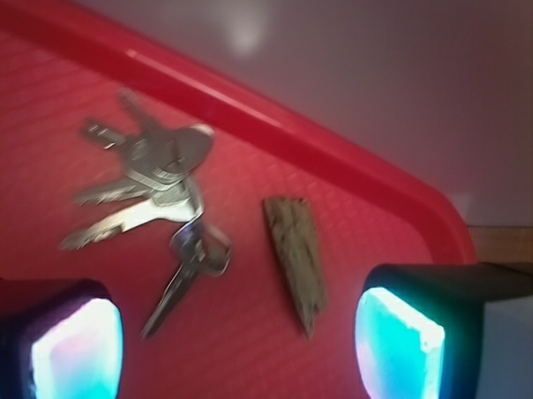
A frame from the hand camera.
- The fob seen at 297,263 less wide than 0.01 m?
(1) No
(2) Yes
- (1)
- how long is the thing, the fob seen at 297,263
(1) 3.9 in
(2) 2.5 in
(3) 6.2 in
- (2)
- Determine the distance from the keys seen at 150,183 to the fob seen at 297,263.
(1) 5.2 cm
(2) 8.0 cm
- (2)
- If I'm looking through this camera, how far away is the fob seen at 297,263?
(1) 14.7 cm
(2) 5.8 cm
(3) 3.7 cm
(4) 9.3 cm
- (1)
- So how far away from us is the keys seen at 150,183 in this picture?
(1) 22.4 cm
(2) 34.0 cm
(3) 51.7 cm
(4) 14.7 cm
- (4)
